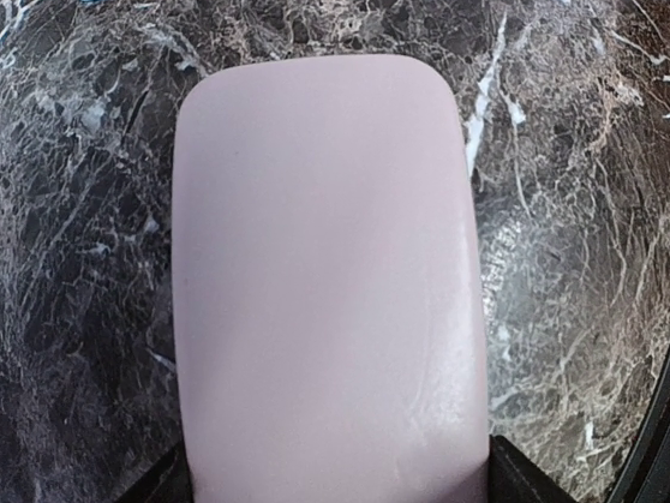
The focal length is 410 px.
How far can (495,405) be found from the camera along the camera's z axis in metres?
0.12

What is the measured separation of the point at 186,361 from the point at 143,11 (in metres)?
0.14

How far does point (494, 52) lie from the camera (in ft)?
0.45

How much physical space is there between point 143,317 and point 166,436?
40 mm

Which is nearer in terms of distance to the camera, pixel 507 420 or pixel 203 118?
pixel 203 118

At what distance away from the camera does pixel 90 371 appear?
0.397 ft

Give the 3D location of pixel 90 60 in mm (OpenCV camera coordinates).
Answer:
(-99, -77, 134)

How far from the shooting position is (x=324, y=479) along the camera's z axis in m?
0.08

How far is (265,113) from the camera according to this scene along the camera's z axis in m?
0.09

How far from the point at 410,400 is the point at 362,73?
0.07 metres

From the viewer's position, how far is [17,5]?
137 mm

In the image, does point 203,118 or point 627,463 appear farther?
point 627,463

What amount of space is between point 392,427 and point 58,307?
0.391 ft

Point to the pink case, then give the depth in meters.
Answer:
(333, 293), 0.084 meters

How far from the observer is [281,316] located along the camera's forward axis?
8.3cm

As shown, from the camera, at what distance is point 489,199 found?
131 millimetres

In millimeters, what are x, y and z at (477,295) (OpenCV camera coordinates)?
(31, 10, 85)
